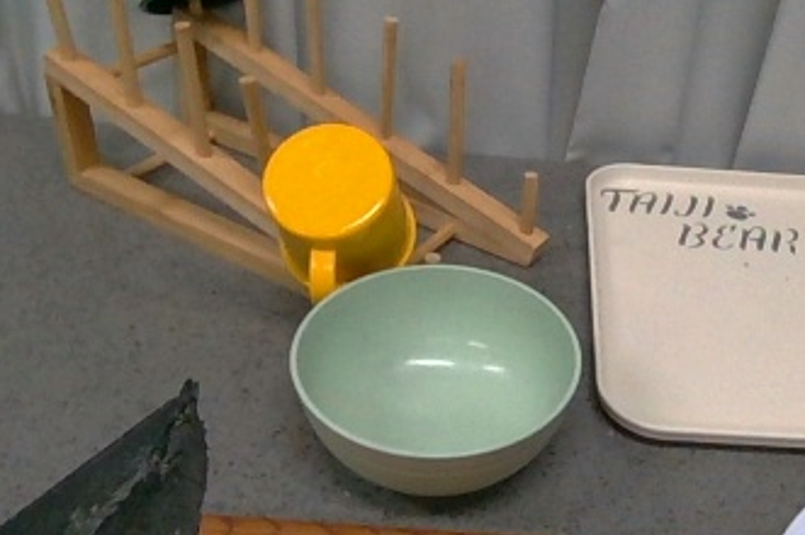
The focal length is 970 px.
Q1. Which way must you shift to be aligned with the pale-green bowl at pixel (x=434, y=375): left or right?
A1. Left.

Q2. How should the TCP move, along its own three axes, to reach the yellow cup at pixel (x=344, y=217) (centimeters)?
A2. Left by 9.4 cm, down by 16.0 cm, forward by 35.5 cm.

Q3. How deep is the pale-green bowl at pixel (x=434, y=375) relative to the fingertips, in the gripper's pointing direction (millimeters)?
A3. 337 mm.

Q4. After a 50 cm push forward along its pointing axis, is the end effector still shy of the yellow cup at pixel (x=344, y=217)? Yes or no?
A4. No.

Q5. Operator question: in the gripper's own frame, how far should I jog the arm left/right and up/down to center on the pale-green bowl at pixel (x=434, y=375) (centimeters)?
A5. Left by 5.1 cm, down by 24.5 cm.

